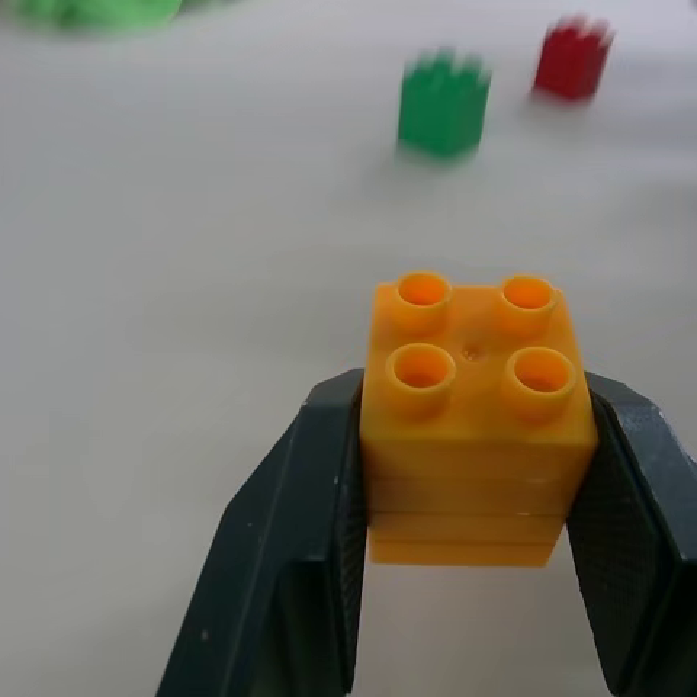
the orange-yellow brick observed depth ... 7.7 centimetres.
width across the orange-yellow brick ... 3.1 centimetres.
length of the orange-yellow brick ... 4.6 centimetres.
